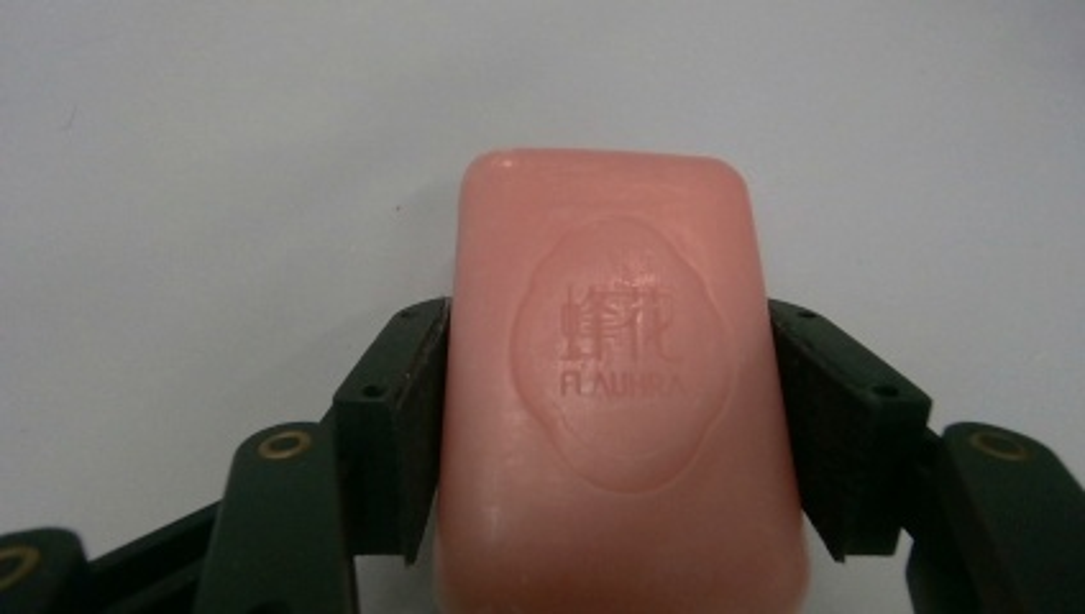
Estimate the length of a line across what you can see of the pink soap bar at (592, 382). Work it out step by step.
Actual size ≈ 4.6 cm
Endpoints: (449, 382), (776, 382)
Size in the image = 776 − 449 = 327 px
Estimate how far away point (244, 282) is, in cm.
11.5
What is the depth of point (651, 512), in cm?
6.8
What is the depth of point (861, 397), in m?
0.066
